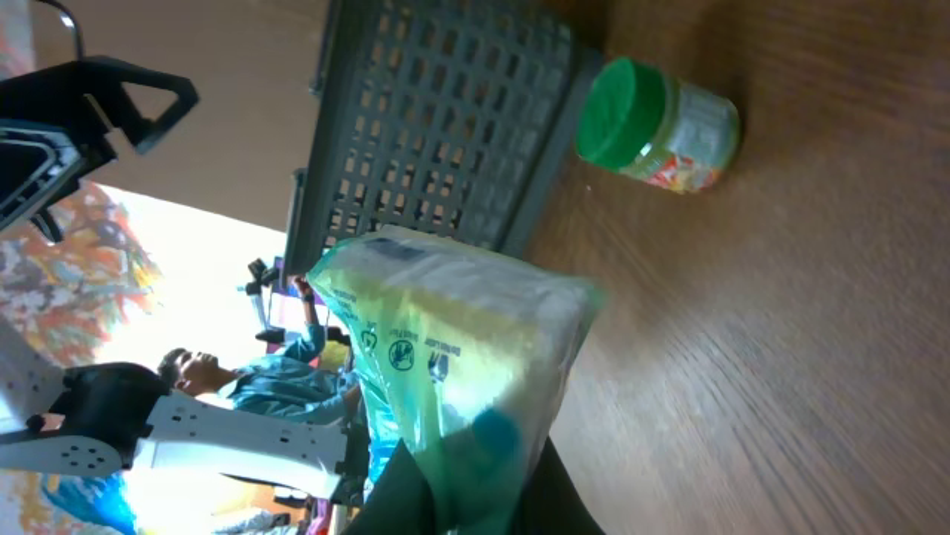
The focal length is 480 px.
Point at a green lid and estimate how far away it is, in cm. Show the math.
Position in the image: (625, 106)
Opposite edges: (603, 165), (641, 64)
Size in pixels = sqrt((641 - 603)^2 + (165 - 64)^2) = 108 px
True size ≈ 6.3 cm
Distance from the camera = focal length * true size / size in pixels = 480 * 6.3 / 108 = 28.0 cm
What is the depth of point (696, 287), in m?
0.31
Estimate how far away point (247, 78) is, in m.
0.85
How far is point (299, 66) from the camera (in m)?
0.86
